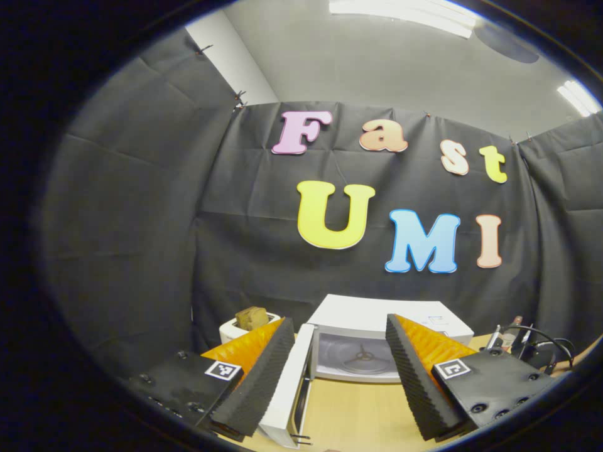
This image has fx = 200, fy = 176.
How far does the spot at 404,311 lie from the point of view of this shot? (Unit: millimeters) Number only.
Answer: 506
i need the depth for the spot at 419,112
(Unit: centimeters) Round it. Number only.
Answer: 90
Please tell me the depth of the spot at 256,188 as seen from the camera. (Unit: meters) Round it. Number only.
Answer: 0.96
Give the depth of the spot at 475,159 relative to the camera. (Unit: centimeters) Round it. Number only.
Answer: 77
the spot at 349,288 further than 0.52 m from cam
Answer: yep
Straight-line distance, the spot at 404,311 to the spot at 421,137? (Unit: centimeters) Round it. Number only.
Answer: 101
